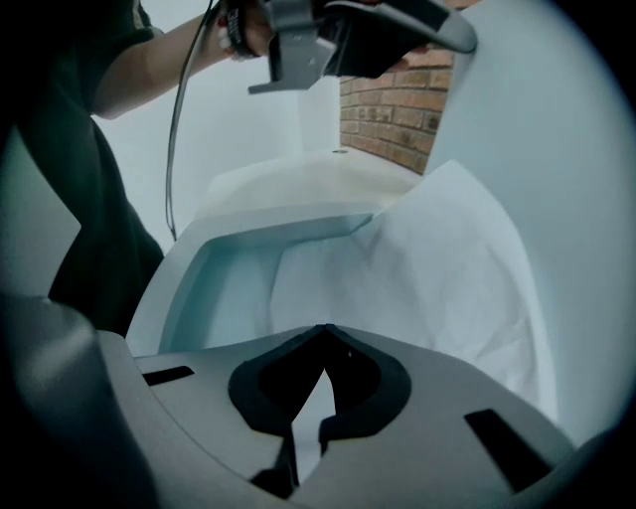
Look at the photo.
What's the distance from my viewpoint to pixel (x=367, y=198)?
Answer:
Looks like 11 in.
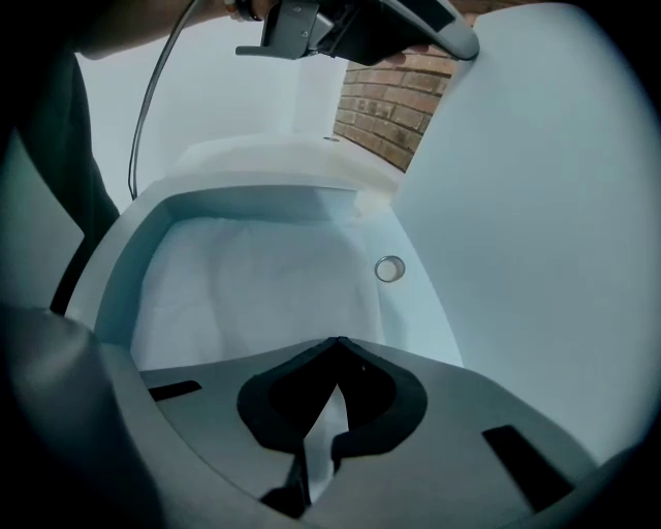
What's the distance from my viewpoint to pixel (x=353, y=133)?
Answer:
Looks like 20 in.
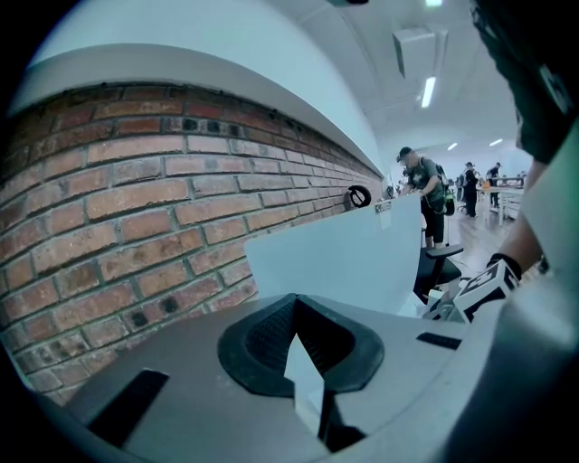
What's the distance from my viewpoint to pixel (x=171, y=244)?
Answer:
Looks like 9 in.
